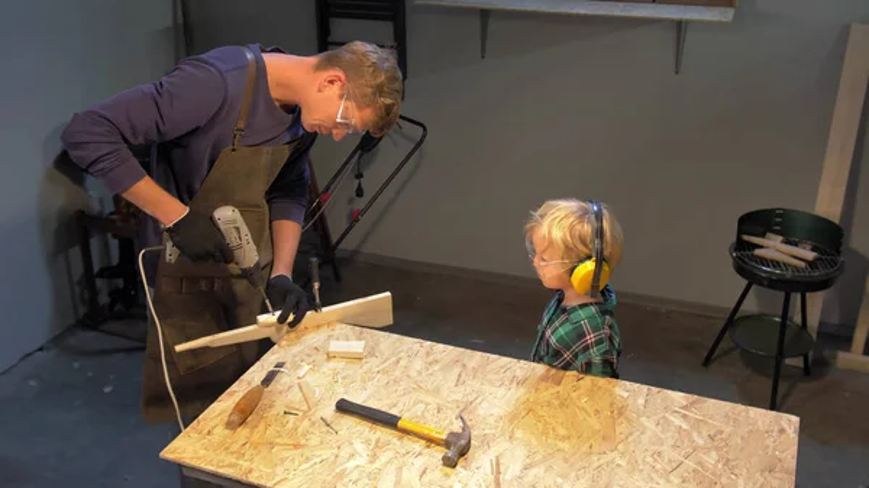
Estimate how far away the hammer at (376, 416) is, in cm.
157.3
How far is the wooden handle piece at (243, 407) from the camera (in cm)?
163.7
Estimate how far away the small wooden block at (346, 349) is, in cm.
189.1
